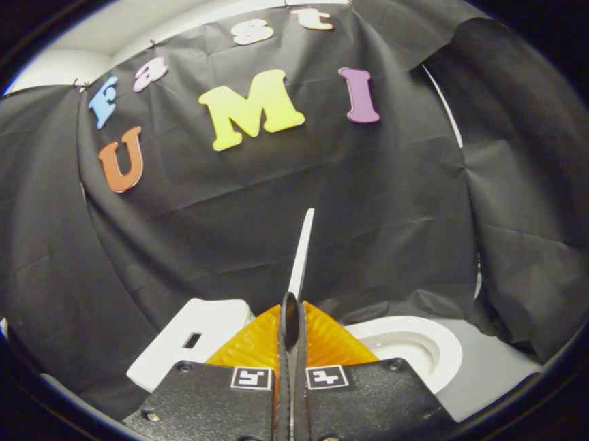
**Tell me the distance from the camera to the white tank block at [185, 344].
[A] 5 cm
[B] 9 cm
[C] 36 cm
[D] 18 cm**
[C]

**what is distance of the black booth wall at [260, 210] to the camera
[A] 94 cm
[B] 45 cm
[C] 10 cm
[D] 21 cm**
[A]

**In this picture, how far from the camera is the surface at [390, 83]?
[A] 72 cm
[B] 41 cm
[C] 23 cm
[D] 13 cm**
[A]

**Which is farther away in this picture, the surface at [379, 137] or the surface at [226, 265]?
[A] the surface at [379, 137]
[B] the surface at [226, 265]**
[B]

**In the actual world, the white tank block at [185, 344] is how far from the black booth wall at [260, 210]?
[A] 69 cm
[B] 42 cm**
[A]

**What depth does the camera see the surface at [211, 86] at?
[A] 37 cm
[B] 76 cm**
[B]

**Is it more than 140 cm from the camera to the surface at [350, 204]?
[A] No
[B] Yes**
[A]

